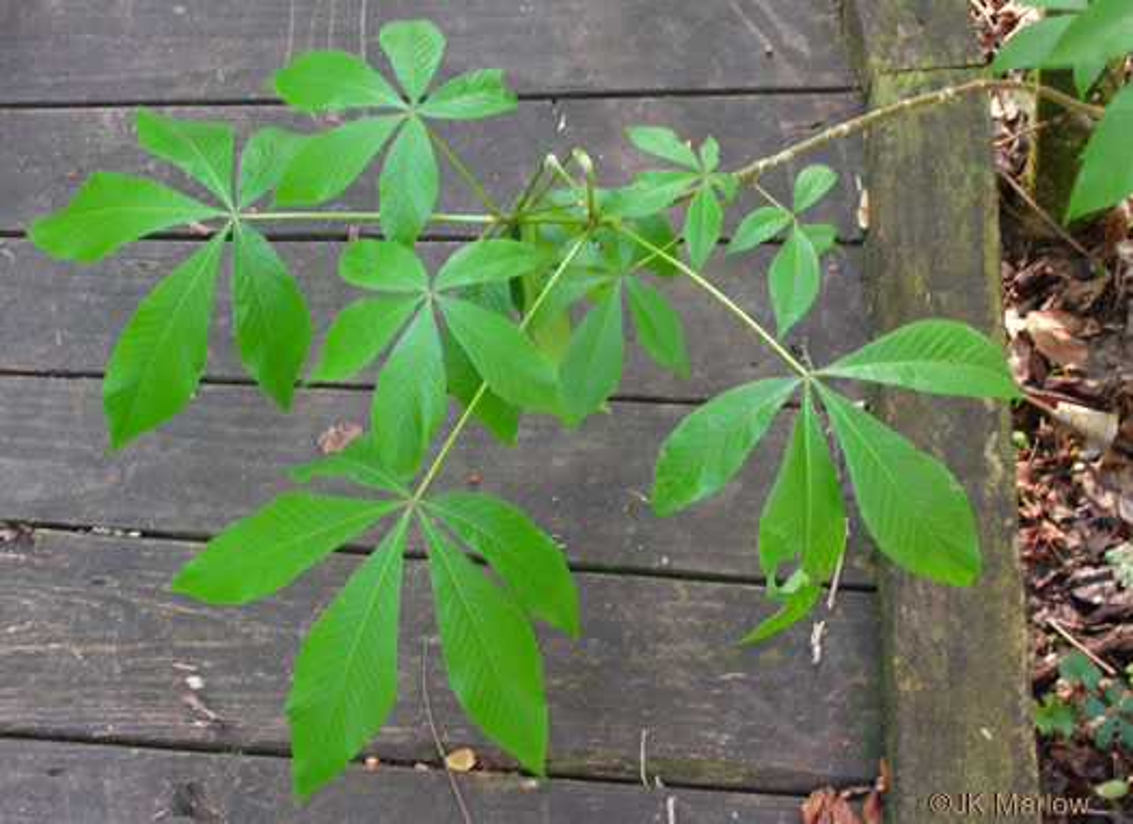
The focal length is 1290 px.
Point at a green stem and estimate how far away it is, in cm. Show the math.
Position in the image: (484, 385)
Opposite edges: (411, 505), (585, 231)
Size in the image = √((585 − 411)² + (505 − 231)²) = 325 px
True size ≈ 19.1 cm
Distance = focal length × true size / size in the image = 1290 × 19.1 / 325 = 75.8 cm
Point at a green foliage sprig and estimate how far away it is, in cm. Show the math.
Position in the image: (497, 376)
Opposite edges: (31, 229), (954, 479)
Size in the image = √((954 − 31)² + (479 − 229)²) = 956 px
True size ≈ 53.7 cm
Distance = focal length × true size / size in the image = 1290 × 53.7 / 956 = 72.5 cm
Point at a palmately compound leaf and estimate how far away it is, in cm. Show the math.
Position in the image: (348, 669)
Opposite edges: (301, 799), (406, 514)
Size in the image = √((406 − 301)² + (799 − 514)²) = 304 px
True size ≈ 16.2 cm
Distance = focal length × true size / size in the image = 1290 × 16.2 / 304 = 68.7 cm
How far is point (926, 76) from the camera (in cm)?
104.7
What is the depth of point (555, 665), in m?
0.980
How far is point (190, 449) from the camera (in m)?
1.067
